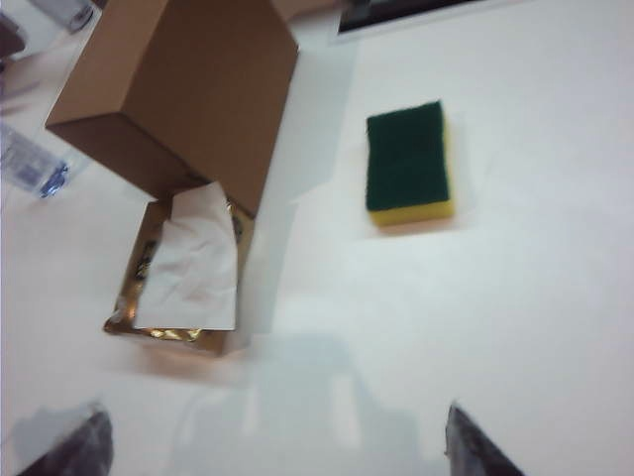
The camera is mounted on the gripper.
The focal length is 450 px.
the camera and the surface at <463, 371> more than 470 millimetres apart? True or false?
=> False.
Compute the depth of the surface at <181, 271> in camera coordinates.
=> Approximately 392 millimetres.
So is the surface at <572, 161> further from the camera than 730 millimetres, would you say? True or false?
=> False.
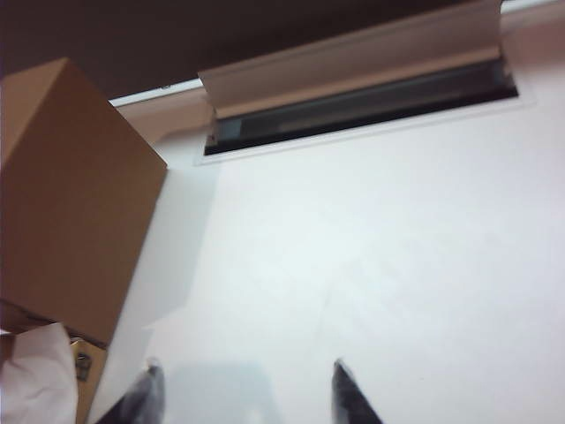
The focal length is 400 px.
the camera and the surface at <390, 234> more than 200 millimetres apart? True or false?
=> True.
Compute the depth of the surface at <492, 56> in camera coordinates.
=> Approximately 470 millimetres.
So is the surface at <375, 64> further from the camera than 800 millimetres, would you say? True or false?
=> False.
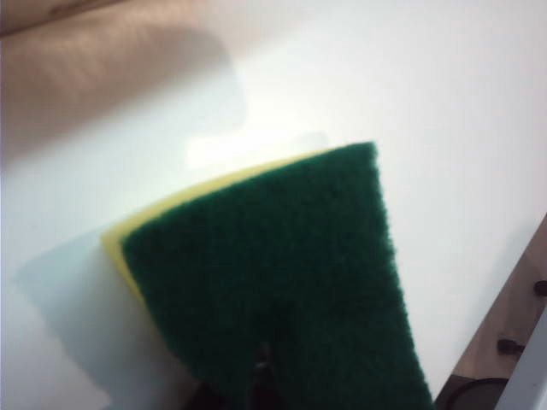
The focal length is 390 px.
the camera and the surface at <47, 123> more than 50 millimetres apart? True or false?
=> True.
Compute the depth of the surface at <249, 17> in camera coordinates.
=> Approximately 119 millimetres.
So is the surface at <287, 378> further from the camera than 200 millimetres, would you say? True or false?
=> False.
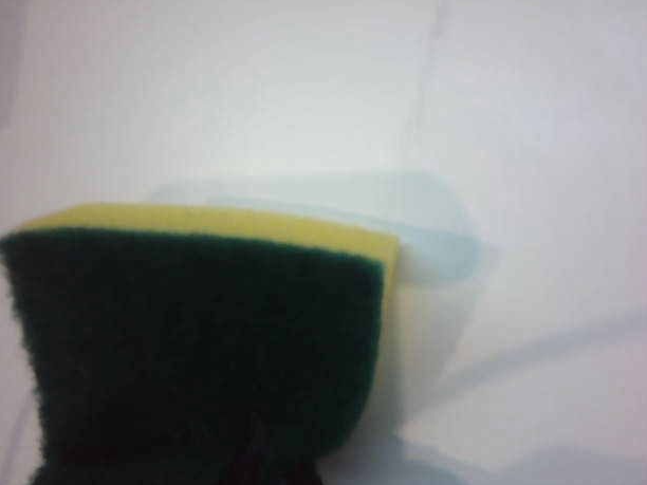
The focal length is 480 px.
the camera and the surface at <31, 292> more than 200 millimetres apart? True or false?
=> False.
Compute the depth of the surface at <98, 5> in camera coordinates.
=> Approximately 147 millimetres.
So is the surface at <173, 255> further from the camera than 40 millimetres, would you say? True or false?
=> True.
